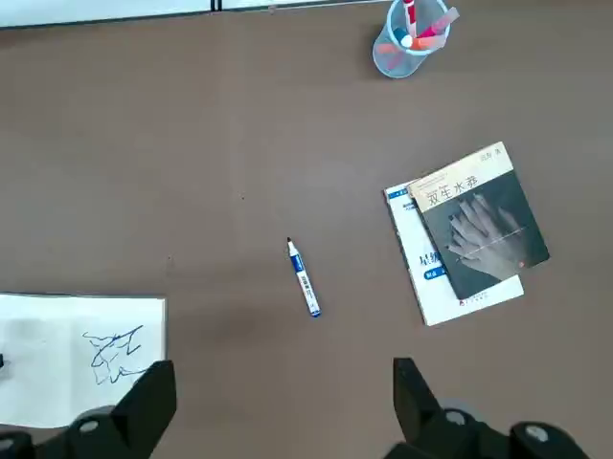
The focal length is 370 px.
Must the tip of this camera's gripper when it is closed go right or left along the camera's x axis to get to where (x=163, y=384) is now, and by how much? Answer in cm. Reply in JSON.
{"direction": "left", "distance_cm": 4.1}

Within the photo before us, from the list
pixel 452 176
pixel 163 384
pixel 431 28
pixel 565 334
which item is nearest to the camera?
pixel 163 384

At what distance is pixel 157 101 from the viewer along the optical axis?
0.60m

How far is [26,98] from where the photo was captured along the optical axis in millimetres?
591

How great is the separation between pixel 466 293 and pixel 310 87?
0.42m

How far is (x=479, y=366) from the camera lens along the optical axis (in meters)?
0.62

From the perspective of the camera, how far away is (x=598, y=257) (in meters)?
0.63

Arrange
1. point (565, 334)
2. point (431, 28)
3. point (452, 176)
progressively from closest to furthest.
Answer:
1. point (431, 28)
2. point (452, 176)
3. point (565, 334)

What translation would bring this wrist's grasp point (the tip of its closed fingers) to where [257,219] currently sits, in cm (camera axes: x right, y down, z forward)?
(-7.4, -7.4, 45.2)

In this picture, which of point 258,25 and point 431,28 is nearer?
point 431,28

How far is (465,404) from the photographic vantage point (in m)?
0.63

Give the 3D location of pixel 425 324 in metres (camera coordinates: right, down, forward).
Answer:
(0.198, 0.157, 0.620)

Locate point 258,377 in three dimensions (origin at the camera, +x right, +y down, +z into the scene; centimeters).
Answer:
(-8.2, 24.3, 61.5)

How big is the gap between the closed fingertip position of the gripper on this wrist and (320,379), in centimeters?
50.2

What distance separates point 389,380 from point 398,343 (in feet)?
0.21

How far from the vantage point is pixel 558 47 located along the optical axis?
2.017ft

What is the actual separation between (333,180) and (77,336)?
1.593 feet

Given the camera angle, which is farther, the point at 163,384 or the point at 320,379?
the point at 320,379

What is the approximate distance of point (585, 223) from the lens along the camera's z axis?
0.62 m

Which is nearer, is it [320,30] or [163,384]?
[163,384]

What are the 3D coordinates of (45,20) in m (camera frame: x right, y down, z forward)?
(-0.416, -0.335, 0.586)

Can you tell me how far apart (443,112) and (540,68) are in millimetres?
180

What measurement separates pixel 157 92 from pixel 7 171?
27.4 cm

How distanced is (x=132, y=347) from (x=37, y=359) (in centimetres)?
15.1

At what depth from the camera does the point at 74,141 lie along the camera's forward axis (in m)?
0.59

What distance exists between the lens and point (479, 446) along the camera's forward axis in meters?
0.09

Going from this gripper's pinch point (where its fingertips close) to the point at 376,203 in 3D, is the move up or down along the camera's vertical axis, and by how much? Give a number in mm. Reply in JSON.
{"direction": "up", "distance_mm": 101}
